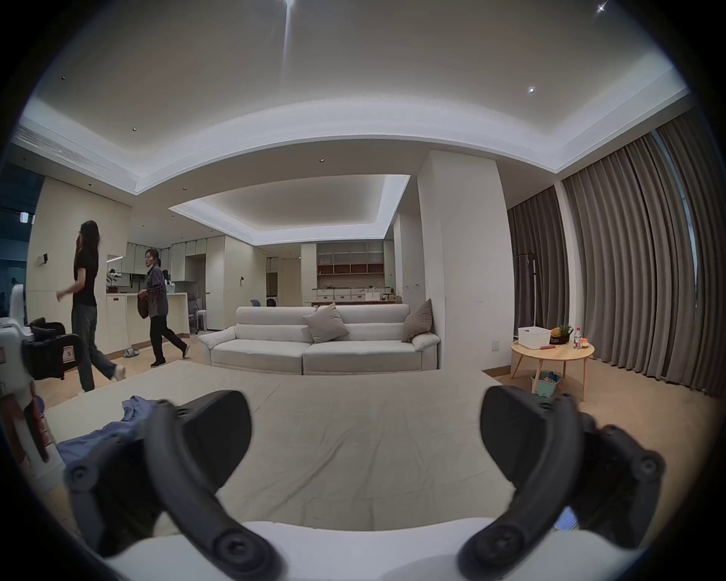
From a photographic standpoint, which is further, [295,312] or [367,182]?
[367,182]

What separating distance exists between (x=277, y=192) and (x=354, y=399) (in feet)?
11.860

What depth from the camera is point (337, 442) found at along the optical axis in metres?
0.542

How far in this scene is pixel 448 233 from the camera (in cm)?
184.3

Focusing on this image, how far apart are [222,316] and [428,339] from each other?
187.59 inches

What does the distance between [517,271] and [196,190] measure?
5.324 m

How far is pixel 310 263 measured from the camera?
6.000m

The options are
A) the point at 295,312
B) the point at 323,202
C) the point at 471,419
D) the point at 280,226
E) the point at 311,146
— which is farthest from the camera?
the point at 280,226

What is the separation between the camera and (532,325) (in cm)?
283.0

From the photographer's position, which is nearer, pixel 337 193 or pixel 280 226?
pixel 337 193

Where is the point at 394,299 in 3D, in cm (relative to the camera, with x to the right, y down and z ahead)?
(62.8, 16.9, 418.2)

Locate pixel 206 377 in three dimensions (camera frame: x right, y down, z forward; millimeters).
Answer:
(-879, 487, 939)

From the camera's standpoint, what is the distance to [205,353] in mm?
2019

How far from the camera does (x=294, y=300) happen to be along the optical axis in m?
6.702

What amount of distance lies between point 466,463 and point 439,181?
2147 mm

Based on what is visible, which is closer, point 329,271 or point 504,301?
point 504,301

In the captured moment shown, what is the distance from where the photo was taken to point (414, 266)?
389.6cm

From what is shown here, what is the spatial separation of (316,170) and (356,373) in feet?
7.511

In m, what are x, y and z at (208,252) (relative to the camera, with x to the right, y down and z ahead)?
(-3.934, -0.974, 4.520)

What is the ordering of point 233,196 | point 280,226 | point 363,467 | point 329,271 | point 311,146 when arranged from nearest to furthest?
point 363,467 → point 311,146 → point 233,196 → point 280,226 → point 329,271

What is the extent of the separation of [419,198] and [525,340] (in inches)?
76.11

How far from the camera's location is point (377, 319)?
8.473 ft

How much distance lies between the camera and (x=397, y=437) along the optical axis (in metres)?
0.562
